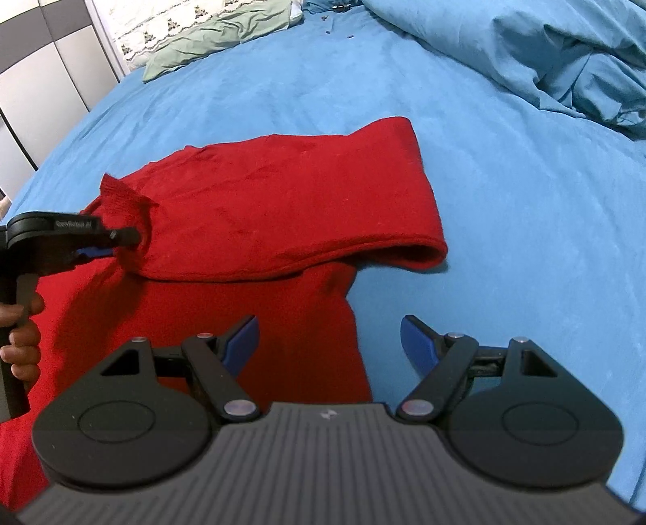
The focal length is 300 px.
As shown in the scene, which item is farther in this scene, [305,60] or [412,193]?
[305,60]

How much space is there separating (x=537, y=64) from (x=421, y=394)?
1.183ft

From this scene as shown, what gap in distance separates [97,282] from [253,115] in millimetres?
288

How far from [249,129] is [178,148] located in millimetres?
114

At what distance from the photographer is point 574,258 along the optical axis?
153 mm

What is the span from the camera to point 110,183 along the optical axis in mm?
230

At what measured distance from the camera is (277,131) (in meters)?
0.319

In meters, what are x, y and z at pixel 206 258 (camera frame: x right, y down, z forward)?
(-0.087, -0.002, 0.210)

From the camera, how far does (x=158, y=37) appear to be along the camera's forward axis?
1.001m

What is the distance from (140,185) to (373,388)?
0.351 m

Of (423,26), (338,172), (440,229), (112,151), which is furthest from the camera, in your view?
(112,151)

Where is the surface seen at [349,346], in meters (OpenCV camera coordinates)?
(0.015, 0.046, 0.160)

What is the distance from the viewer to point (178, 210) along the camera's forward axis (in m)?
0.259

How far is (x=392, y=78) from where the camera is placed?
34.3 cm

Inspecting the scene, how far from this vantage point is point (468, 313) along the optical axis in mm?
155

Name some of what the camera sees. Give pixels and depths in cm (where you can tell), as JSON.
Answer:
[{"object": "garment", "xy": [282, 201], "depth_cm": 22.6}, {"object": "grey wardrobe", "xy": [35, 93]}]

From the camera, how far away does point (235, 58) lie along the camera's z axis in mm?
666

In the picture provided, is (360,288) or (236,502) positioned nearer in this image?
(236,502)
